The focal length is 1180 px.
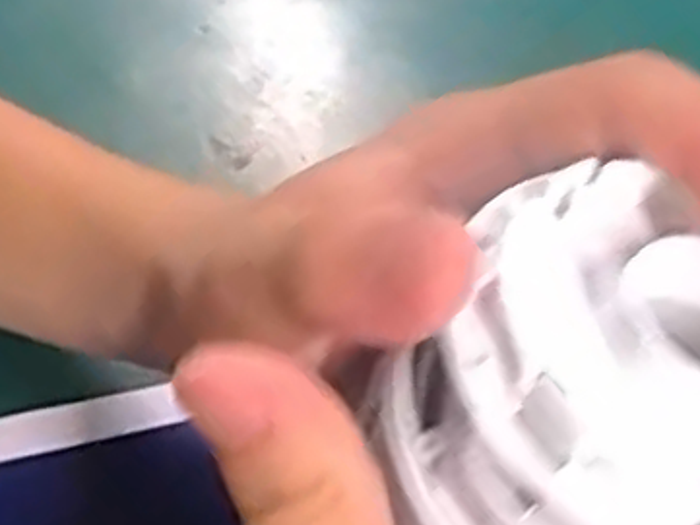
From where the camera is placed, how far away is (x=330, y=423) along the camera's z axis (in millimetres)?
159

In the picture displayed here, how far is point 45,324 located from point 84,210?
32 mm

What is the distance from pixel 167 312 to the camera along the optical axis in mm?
243

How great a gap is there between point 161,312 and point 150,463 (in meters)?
0.073

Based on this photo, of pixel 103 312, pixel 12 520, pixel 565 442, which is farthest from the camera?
pixel 12 520

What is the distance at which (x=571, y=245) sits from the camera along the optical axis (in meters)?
0.178

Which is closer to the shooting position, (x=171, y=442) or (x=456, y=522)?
(x=456, y=522)

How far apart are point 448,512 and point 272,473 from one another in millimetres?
26

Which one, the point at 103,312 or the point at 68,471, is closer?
the point at 103,312

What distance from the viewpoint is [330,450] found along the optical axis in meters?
0.159

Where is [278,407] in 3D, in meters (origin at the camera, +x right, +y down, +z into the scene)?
(-0.010, 0.019, 0.157)

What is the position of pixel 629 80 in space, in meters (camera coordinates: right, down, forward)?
(0.042, -0.027, 0.182)

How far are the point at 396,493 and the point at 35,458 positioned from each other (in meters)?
0.165

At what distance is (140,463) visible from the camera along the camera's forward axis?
30.2 centimetres

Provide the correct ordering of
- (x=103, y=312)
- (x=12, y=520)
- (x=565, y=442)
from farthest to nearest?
(x=12, y=520) > (x=103, y=312) > (x=565, y=442)

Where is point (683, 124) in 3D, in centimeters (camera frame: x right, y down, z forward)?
(4.8, -2.0, 17.3)

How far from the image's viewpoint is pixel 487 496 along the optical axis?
16.0 centimetres

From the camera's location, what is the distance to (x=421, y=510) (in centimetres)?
16.5

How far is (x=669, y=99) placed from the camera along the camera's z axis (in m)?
0.176

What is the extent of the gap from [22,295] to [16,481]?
0.056 meters

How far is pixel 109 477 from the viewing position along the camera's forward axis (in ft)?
0.988

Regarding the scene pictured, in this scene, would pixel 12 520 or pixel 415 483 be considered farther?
pixel 12 520

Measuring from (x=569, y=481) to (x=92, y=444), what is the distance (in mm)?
182
